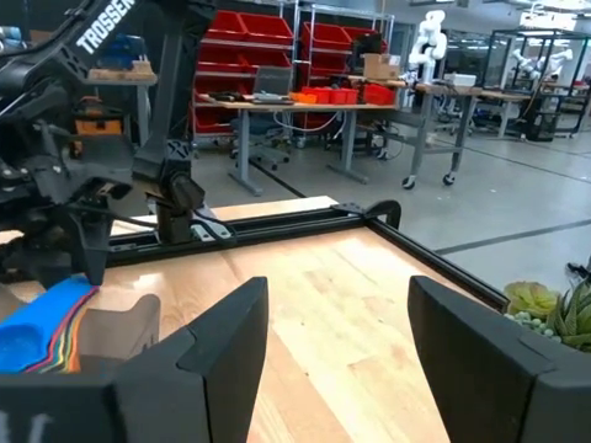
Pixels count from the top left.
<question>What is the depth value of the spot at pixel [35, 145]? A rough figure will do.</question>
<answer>38cm</answer>
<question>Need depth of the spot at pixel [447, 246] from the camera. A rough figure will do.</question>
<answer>254cm</answer>
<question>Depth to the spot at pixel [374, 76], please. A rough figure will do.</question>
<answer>364cm</answer>
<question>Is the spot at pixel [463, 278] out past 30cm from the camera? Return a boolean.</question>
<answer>True</answer>
